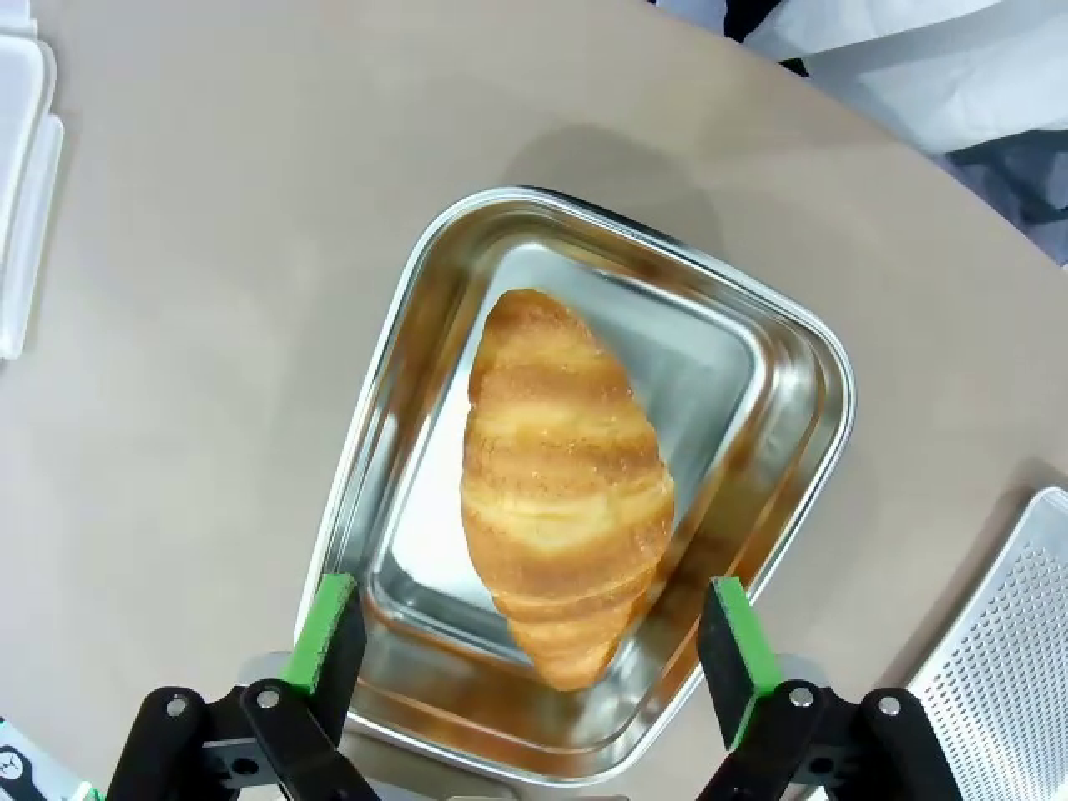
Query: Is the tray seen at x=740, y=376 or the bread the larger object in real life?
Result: the tray
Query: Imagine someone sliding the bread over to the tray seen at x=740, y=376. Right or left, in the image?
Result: right
